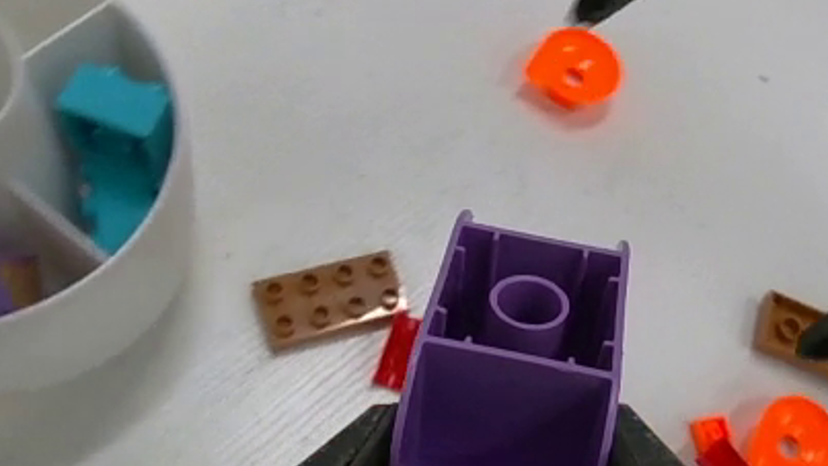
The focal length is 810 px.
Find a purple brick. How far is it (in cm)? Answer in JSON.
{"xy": [512, 374], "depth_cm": 12.5}
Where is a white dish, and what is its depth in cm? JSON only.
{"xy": [111, 292], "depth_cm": 26.4}
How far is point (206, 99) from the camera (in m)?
0.384
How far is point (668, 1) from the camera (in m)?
0.495
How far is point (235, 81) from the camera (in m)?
0.392
